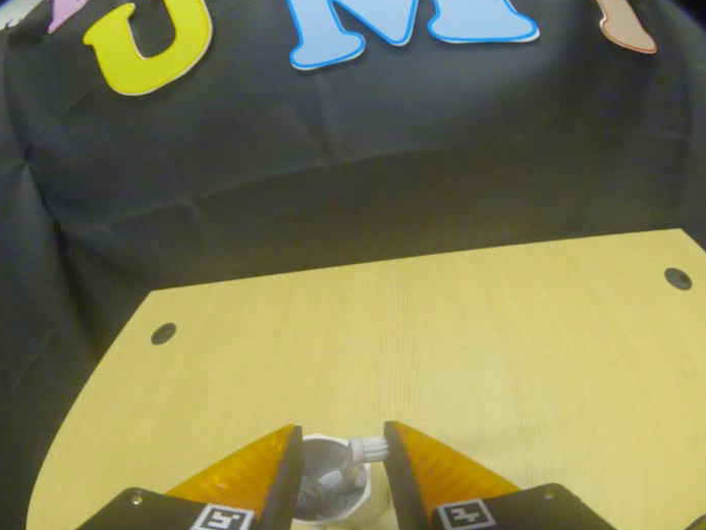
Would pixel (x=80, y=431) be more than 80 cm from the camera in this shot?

no

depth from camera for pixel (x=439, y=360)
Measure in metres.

0.364 m or so.

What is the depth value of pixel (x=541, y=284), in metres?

I'd estimate 0.424 m.

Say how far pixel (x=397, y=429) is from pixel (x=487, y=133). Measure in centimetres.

~45.0 cm

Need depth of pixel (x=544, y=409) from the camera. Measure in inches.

About 10.5 in from the camera.

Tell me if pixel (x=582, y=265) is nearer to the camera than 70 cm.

yes

